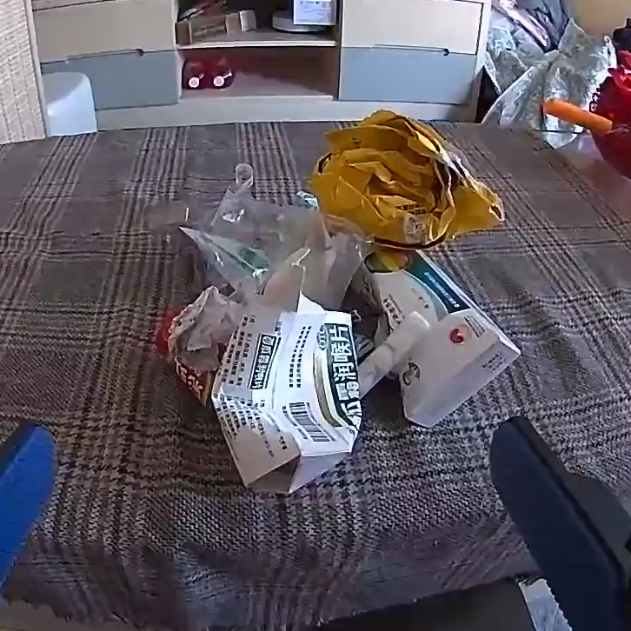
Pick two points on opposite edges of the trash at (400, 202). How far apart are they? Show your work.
Real size ≈ 7.9 cm
Edges: (380, 244), (435, 133)
Size in the image = sqrt((435 - 380)^2 + (244 - 133)^2) = 124 px
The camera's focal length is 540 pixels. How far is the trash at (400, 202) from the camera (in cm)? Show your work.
Distance from the camera = focal length * real size / size in the image = 540 * 7.9 / 124 = 34.4 cm
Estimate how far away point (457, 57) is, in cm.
157.3
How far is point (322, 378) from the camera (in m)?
0.274
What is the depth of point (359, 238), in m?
0.326
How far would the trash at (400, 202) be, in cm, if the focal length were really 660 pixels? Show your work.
Distance from the camera = focal length * real size / size in the image = 660 * 7.9 / 124 = 42.0 cm
